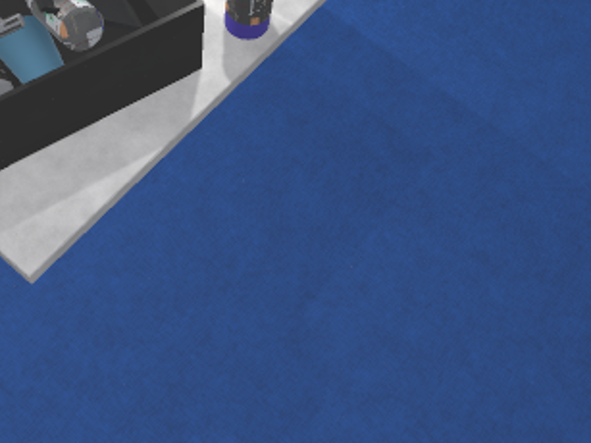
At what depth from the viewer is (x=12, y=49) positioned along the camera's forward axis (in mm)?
1281

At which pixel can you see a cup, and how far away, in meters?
[29,51], 1.276 meters

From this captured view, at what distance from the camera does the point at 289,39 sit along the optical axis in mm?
2303

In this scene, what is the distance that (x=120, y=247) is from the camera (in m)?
2.007

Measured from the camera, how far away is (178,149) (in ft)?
6.983

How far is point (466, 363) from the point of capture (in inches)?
78.81

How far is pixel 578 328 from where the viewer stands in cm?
206.9

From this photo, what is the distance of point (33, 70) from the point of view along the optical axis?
1.272 metres
